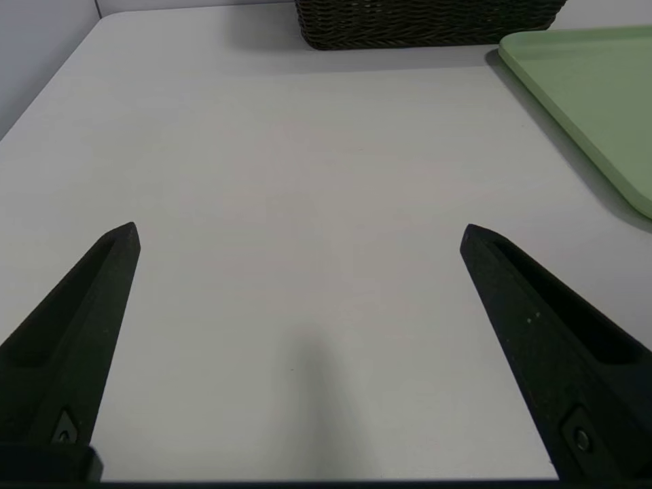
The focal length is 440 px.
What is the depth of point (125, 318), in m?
0.22
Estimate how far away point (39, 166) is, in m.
0.32
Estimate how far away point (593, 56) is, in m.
0.38
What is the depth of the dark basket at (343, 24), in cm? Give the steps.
Real span ~ 23.3 cm
Edge pixels: (300, 24), (549, 24)
Span in the image = 549 - 300 = 249 px
Depth = focal length * real span / span in the image = 440 * 23.3 / 249 = 41.2 cm
